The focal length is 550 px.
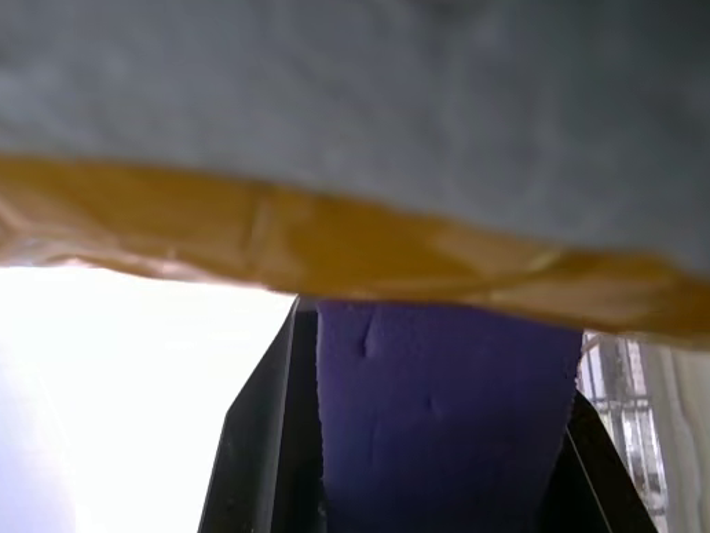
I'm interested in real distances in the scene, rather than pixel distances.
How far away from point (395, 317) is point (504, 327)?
0.012 m

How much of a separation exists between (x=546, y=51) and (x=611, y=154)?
11mm

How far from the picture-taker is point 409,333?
0.189 feet

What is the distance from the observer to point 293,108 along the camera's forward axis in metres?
0.046

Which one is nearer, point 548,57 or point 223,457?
point 548,57

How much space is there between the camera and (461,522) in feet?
0.215

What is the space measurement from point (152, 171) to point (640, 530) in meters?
0.065

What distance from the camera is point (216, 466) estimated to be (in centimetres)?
6.5

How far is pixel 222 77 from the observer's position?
0.148ft

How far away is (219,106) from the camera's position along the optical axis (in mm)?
46

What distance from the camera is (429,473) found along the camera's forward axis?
6.2 centimetres

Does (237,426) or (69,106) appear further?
(237,426)

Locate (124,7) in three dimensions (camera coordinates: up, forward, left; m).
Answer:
(0.021, 0.042, 0.019)

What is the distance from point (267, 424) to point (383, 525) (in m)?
0.018

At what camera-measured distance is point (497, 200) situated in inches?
1.95

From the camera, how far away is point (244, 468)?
0.210ft

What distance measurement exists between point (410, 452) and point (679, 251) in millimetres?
34

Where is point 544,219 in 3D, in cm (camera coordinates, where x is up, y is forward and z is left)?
(0.4, 5.0, -1.7)

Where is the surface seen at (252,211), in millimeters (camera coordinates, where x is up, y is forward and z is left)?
(5, 51, 10)

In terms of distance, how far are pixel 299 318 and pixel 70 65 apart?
1.58 inches
